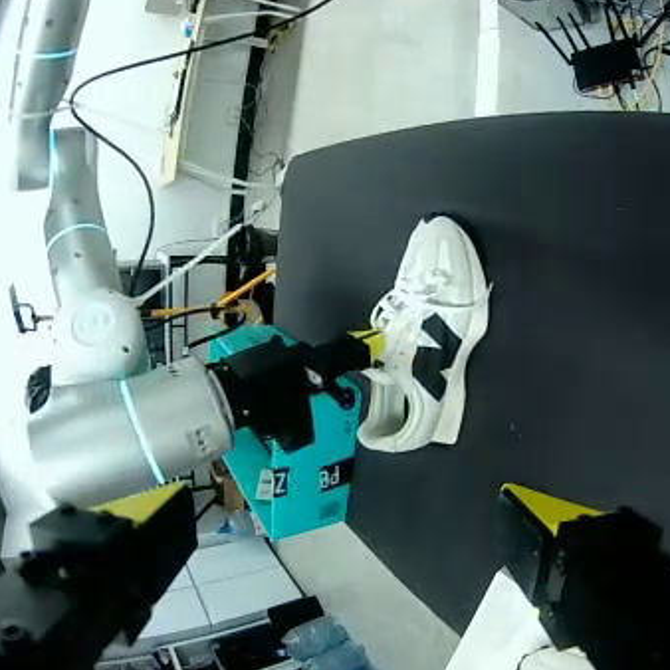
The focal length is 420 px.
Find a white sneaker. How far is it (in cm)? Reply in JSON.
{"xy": [435, 314], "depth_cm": 46.1}
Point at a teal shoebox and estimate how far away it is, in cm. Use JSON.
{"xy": [298, 492], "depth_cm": 68.2}
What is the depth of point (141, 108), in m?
2.57
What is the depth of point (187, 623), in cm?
237.0
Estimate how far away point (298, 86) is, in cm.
247.9
